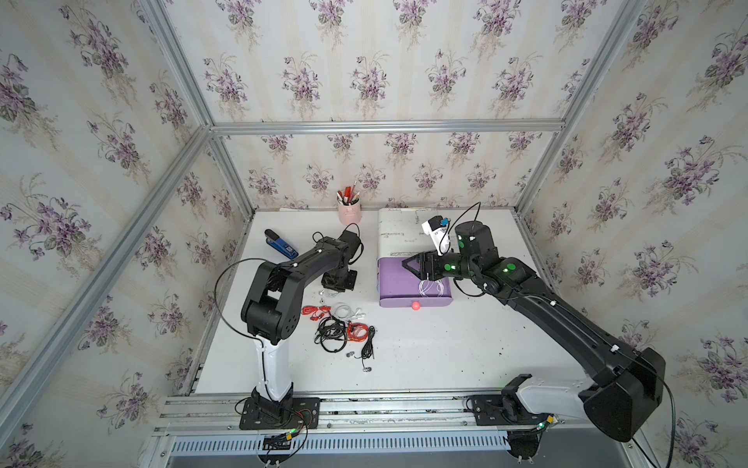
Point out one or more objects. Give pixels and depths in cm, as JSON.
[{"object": "aluminium frame rail", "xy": [218, 128], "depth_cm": 95.3}, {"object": "blue stapler", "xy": [272, 239], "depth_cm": 107.5}, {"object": "red pens in cup", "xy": [346, 197], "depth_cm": 113.7}]
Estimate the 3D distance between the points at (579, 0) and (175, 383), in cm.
150.3
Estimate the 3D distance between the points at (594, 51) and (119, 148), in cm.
126.7
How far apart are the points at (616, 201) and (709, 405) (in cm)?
49.8
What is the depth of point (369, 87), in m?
0.898
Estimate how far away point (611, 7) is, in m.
0.744
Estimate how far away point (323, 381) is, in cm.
85.0
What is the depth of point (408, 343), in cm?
86.8
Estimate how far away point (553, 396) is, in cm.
54.8
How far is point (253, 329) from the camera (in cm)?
54.1
